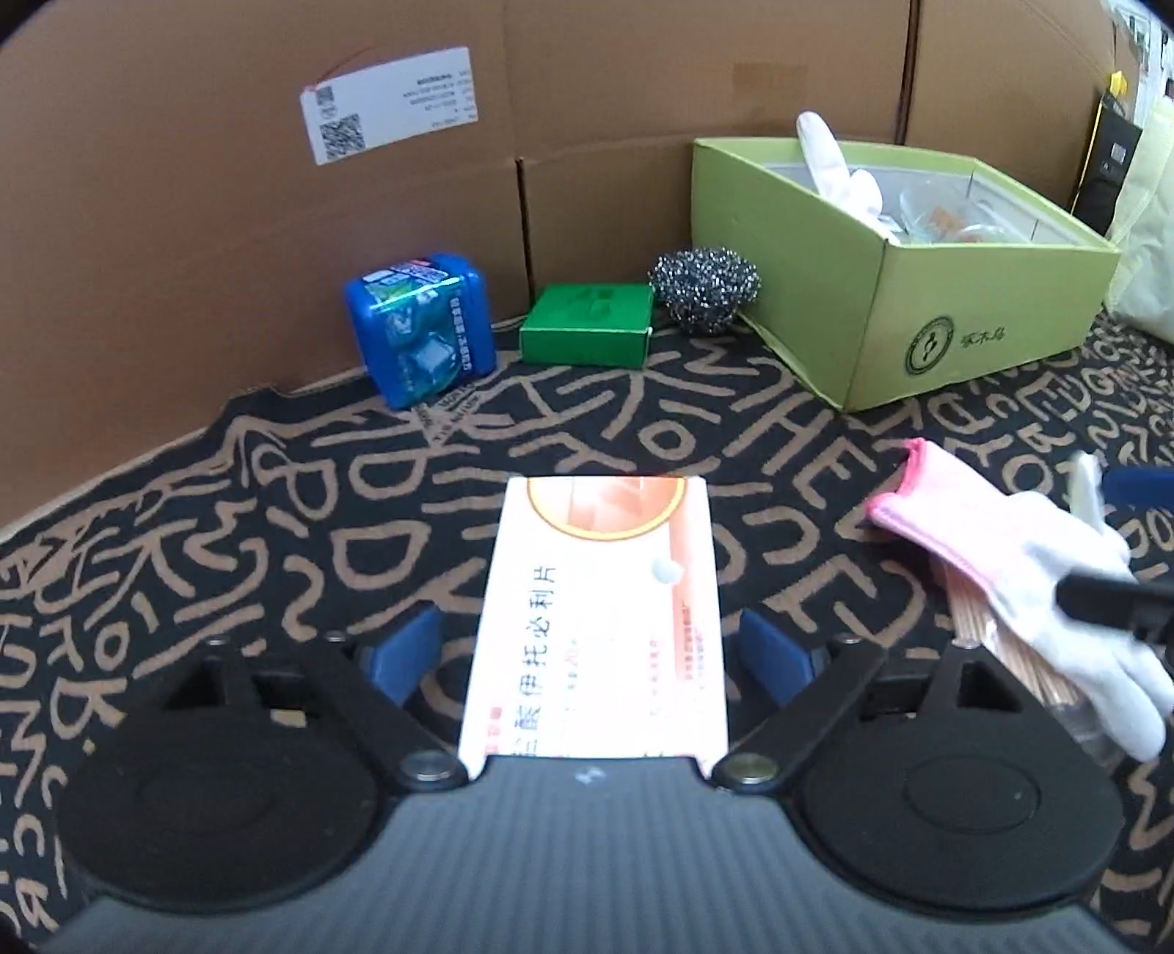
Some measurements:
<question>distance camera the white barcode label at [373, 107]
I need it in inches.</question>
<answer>7.5</answer>
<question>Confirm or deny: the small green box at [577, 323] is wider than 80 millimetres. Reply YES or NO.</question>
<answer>NO</answer>
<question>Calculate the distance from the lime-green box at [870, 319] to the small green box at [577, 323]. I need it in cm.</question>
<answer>13.3</answer>
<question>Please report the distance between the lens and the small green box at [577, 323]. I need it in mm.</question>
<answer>252</answer>
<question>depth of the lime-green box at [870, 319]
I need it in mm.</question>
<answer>192</answer>
